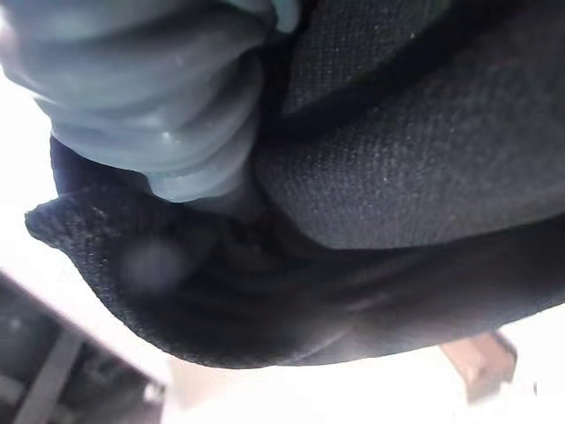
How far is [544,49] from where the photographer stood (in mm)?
62

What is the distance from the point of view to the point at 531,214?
0.062m

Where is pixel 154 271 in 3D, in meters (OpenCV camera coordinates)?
(-0.028, 0.011, 0.066)

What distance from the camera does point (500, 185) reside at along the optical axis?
0.252 ft

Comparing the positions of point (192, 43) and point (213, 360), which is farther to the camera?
point (213, 360)

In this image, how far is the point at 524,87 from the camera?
65 mm

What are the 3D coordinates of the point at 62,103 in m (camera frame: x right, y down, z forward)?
(-0.035, -0.020, 0.046)

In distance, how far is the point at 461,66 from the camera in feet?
0.233

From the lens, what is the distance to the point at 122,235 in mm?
61

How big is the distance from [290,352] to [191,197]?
4.5 centimetres

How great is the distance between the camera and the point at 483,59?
6.8 cm

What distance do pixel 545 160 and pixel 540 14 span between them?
34mm

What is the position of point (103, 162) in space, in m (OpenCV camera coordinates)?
(-0.034, -0.013, 0.056)

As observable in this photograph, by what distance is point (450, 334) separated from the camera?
7.8 centimetres

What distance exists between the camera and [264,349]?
6.8cm

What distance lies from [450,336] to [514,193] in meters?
0.043

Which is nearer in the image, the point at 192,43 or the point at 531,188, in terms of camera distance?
the point at 192,43

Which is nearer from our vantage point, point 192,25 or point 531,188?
point 192,25

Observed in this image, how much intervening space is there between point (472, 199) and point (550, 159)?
0.027 meters

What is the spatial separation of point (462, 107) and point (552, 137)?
0.071 feet

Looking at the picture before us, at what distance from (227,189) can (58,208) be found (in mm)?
35
